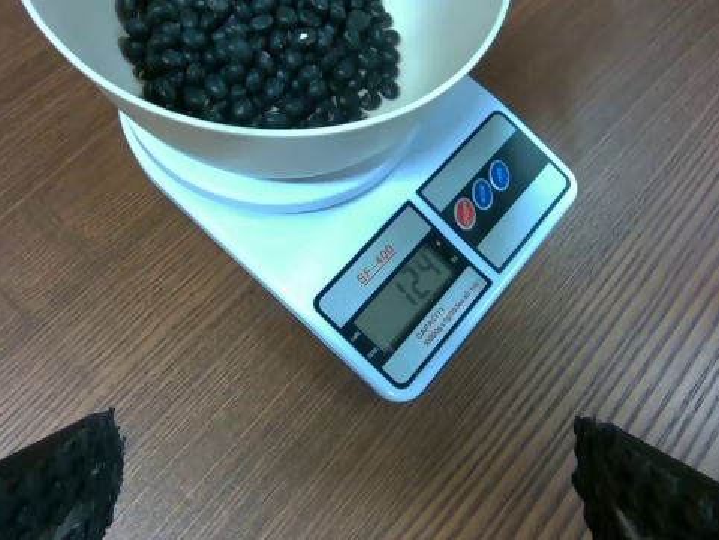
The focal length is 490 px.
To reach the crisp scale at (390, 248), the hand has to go right.
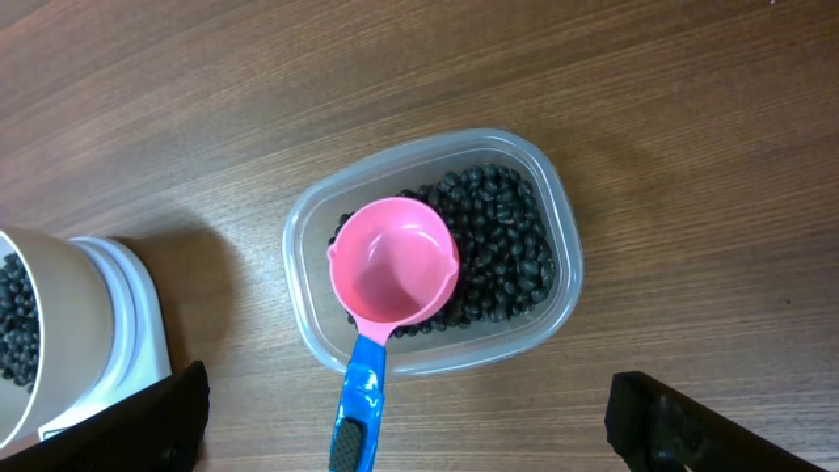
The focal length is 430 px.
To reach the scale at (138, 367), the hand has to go left.
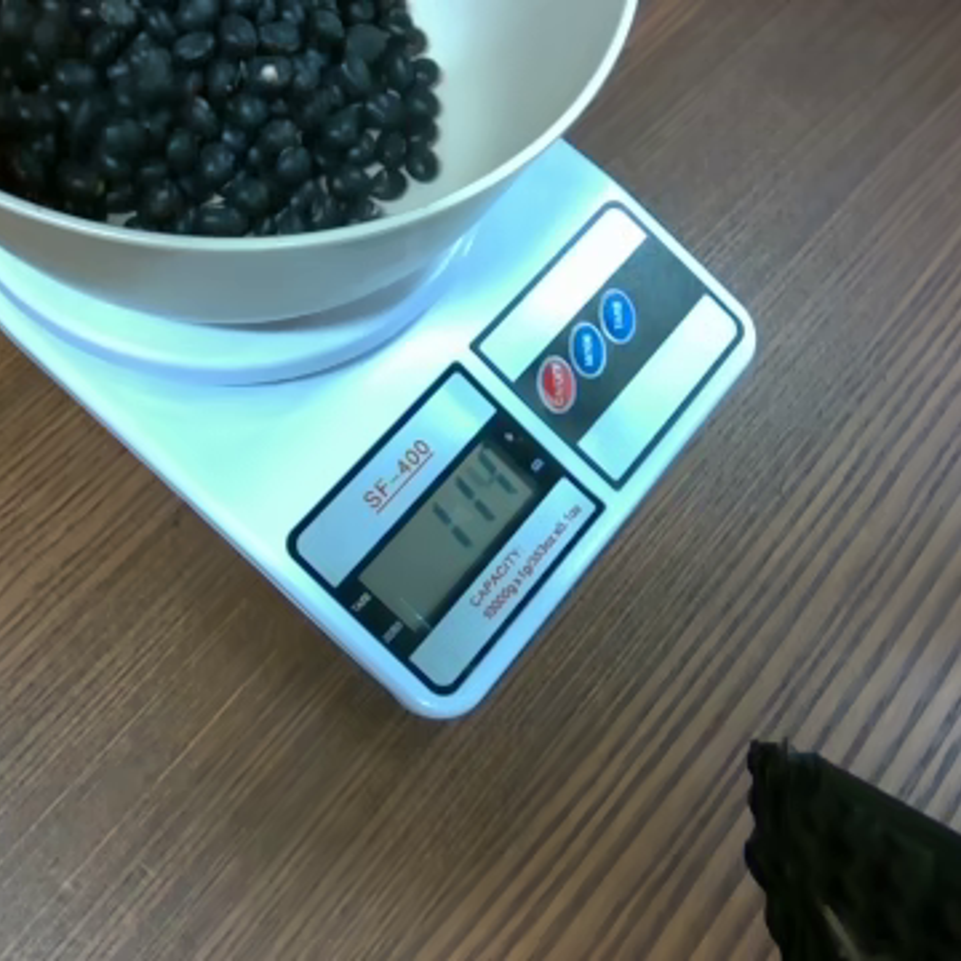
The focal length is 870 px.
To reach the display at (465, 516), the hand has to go right.
